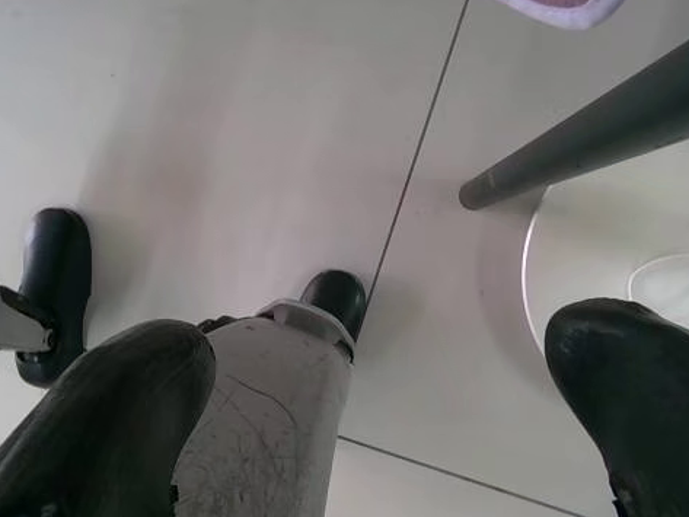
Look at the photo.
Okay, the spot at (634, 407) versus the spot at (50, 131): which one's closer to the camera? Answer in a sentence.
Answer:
The spot at (634, 407) is closer to the camera.
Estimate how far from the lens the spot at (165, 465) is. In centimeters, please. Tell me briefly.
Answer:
About 7.9 cm from the camera.
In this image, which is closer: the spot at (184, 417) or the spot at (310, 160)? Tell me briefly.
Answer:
The spot at (184, 417), I think.
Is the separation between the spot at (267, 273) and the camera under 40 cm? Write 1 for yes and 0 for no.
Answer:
0
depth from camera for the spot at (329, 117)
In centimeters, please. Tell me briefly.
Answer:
Approximately 61.6 cm.
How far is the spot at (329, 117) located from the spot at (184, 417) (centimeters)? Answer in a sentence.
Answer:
I get 55.6 cm.
